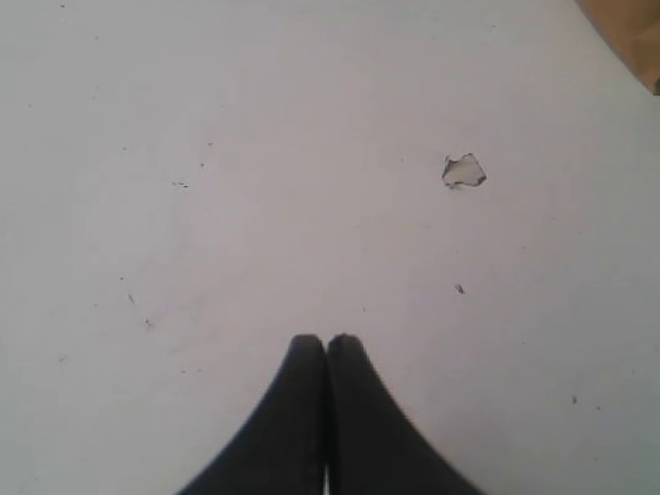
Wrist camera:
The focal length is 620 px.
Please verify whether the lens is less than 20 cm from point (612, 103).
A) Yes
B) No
B
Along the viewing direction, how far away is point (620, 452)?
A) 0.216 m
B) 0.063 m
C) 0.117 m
A
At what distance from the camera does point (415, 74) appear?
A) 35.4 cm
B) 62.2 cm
A
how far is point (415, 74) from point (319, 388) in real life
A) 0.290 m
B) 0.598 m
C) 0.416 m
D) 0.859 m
A
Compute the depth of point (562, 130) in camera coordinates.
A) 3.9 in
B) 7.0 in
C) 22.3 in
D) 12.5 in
D
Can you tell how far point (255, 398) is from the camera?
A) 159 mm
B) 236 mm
B
